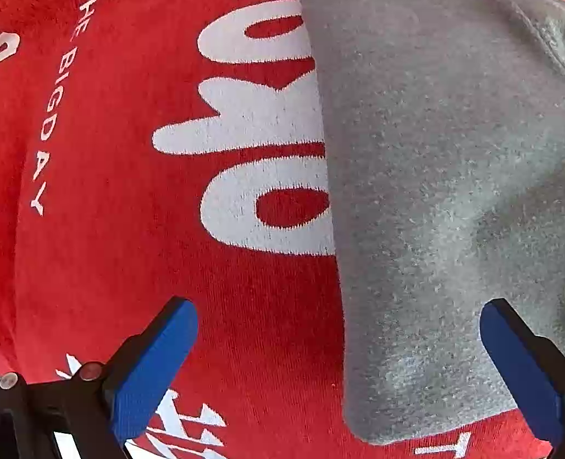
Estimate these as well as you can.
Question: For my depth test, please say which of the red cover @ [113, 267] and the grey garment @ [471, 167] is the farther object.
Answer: The red cover.

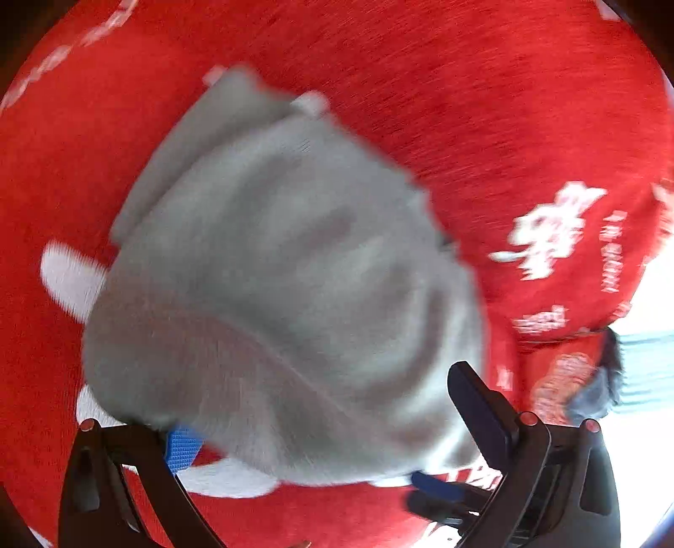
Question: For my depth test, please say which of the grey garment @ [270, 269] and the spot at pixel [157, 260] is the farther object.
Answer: The grey garment @ [270, 269].

